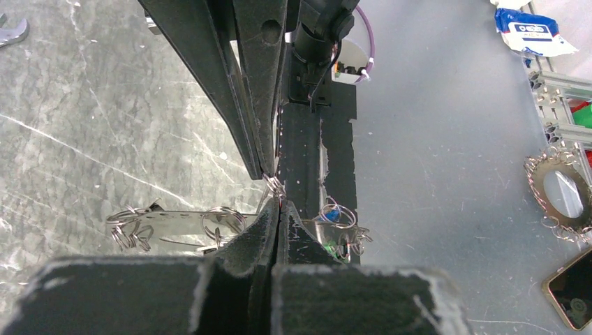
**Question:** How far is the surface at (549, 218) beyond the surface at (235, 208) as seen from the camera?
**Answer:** My estimate is 95 millimeters.

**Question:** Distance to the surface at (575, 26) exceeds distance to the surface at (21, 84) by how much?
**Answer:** I'd say 296 millimeters.

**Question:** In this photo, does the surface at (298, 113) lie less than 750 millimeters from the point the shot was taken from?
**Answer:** Yes

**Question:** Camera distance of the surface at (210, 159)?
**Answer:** 416 millimeters, roughly.

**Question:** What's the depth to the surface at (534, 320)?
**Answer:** 429 millimeters or so.

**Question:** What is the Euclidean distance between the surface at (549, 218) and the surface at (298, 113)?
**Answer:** Best guess: 452 millimeters.

